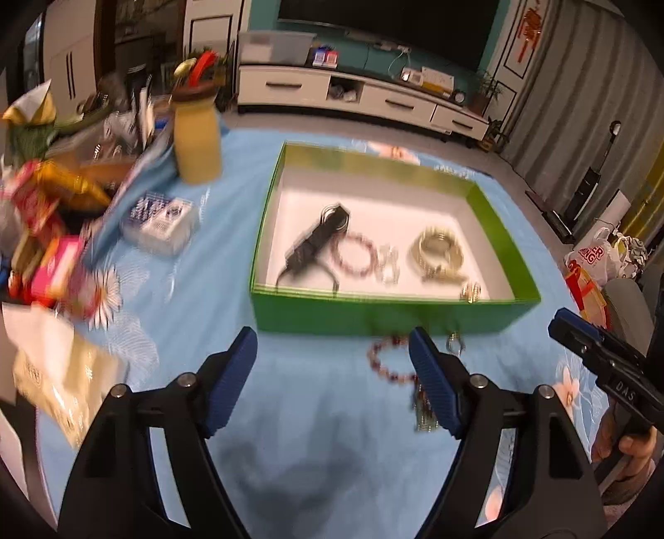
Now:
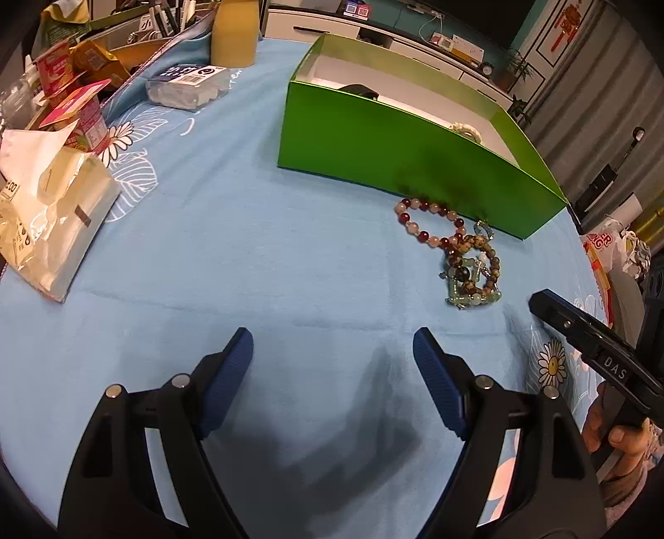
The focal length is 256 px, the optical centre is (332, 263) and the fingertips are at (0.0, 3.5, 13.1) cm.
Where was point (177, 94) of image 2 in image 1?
[152, 242]
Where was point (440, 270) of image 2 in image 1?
[410, 402]
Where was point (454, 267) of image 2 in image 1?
[421, 400]
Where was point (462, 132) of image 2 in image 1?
[434, 239]
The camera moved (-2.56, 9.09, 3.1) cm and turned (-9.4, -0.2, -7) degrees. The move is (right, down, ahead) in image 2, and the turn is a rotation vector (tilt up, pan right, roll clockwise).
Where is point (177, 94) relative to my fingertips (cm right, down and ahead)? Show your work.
In image 1: (152, 242)
Lens distortion: too large to triangulate
Depth by eye ≈ 18.1 cm
Right of the camera ≈ -15.7 cm
Down from the camera ≈ -17.2 cm
Offset = (right, down, depth) - fingertips = (-15.7, -17.2, 18.1) - (0.0, 3.5, 13.1) = (-15.7, -20.7, 5.0) cm
Is that point where the fingertips would close? no
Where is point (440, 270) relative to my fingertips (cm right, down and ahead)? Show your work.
In image 1: (410, 402)
Lens distortion: too large to triangulate
Depth by eye ≈ 17.6 cm
Right of the camera ≈ 8.0 cm
Down from the camera ≈ 0.6 cm
Offset = (right, down, depth) - fingertips = (8.0, 0.6, 17.6) - (0.0, 3.5, 13.1) = (8.0, -2.9, 4.5) cm
Is that point where the fingertips would close? no
